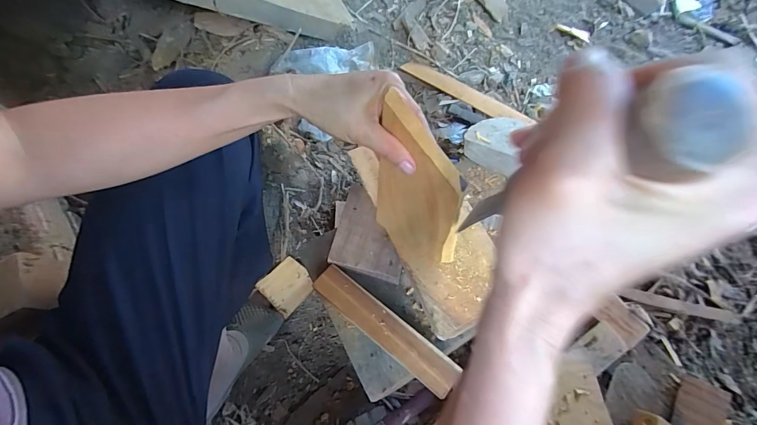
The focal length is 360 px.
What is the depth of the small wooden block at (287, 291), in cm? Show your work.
Edge pixels: (269, 302), (305, 268)
Real size: about 8.8 cm
Size in pixels = sqrt((305 - 269)^2 + (302 - 268)^2) = 50 px
Depth = focal length * real size / size in pixels = 360 * 8.8 / 50 = 63.4 cm
